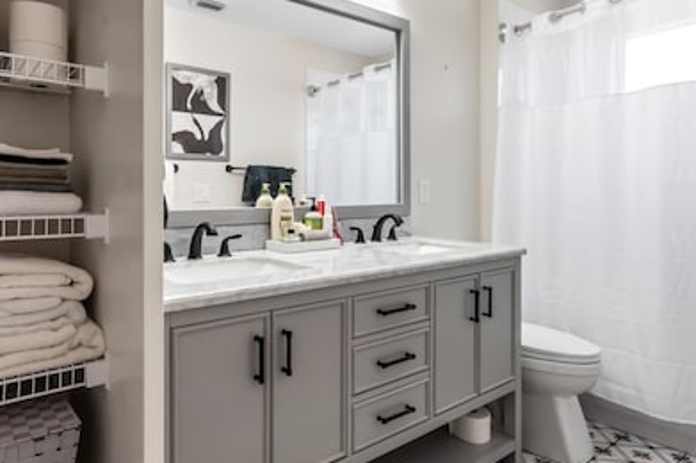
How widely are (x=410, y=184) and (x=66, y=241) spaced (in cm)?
155

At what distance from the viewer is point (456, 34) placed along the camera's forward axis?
261 cm

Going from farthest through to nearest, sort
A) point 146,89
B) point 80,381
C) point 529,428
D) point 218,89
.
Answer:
point 529,428
point 218,89
point 80,381
point 146,89

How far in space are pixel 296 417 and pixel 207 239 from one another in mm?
685

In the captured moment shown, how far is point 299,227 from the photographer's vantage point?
6.20 feet

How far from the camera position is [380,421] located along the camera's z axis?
1.53 meters

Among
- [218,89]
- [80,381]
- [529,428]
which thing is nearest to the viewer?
[80,381]

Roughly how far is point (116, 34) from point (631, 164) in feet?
7.40

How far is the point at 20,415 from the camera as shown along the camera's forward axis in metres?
1.07

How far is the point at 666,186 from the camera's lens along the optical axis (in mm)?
2318

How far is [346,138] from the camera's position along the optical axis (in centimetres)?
214

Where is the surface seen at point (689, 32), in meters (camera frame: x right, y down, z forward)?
(1.39, -0.83, 2.20)

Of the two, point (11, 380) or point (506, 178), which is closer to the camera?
point (11, 380)

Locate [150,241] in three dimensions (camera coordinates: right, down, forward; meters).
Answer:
(-0.37, 0.02, 0.91)

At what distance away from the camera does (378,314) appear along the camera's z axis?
1.49 meters

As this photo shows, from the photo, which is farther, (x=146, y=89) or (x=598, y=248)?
(x=598, y=248)

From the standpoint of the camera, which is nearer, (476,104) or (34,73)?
(34,73)

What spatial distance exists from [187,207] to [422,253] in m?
0.84

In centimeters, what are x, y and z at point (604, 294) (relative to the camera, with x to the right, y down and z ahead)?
(116, 27, 252)

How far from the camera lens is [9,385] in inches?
39.6

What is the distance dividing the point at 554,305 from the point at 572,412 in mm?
569

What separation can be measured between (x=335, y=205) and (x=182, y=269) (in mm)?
808

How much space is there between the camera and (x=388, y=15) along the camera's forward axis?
2216 mm
